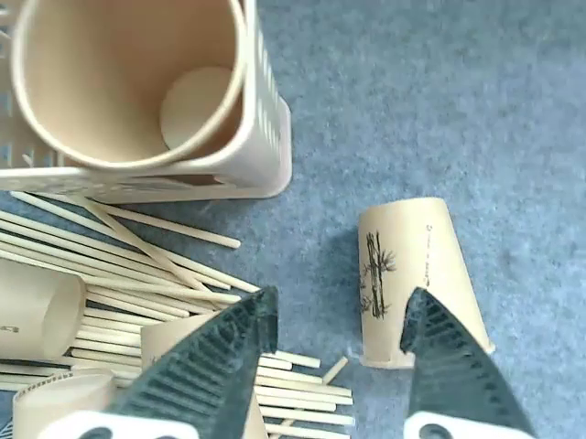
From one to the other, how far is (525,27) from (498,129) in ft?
0.234

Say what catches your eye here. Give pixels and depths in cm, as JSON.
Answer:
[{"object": "lone cup", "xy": [412, 275], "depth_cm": 21.6}]

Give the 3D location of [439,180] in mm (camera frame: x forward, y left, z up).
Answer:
(278, -91, 27)

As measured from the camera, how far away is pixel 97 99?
0.574 ft

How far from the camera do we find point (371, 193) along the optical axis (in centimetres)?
28.0

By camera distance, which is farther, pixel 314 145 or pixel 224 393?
pixel 314 145

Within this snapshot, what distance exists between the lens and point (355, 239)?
0.280 meters

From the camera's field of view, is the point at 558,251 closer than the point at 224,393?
No

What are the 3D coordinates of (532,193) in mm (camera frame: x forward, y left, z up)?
(274, -151, 18)

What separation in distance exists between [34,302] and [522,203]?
1.000ft

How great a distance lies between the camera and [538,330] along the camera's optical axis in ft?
0.888

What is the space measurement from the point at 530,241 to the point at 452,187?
61mm

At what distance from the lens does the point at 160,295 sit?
11.16 inches

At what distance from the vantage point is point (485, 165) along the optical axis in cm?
27.6

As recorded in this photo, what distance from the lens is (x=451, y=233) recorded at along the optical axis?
22.8 centimetres

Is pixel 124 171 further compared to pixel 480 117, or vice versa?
pixel 480 117

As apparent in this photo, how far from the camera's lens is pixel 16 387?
0.288m

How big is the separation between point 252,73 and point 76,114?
0.253 feet
